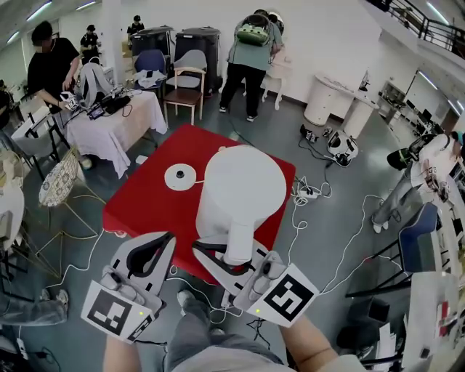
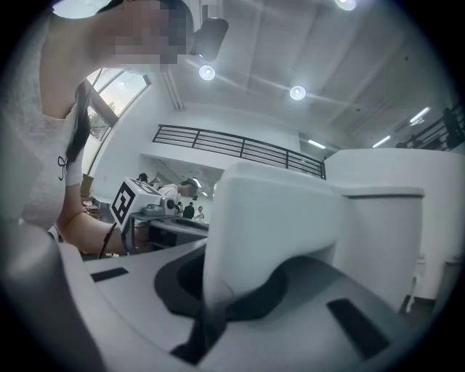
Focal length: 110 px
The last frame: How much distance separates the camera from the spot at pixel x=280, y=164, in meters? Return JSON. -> {"value_m": 3.08}
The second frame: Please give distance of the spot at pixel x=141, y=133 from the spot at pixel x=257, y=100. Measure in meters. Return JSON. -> {"value_m": 3.78}
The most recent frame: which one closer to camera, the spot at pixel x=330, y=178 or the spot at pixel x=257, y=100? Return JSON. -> {"value": "spot at pixel x=330, y=178"}
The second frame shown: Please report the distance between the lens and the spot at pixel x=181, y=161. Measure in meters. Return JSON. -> {"value_m": 2.84}
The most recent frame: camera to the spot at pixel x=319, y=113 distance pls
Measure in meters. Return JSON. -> {"value_m": 2.89}
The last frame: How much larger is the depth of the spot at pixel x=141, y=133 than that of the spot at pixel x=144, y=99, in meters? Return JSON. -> {"value_m": 0.43}
